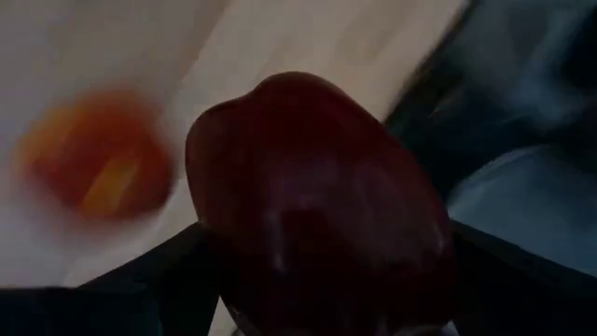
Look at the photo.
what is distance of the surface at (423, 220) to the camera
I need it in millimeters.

The depth is 71 millimeters.

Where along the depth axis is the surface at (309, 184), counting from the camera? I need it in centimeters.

6.9 centimeters or so.

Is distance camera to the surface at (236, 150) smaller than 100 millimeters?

yes

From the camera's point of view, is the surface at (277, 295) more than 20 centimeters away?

no

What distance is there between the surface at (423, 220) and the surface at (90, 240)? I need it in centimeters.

Somewhere around 26.1 centimeters.

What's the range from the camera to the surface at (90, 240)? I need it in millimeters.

That's 238 millimeters.

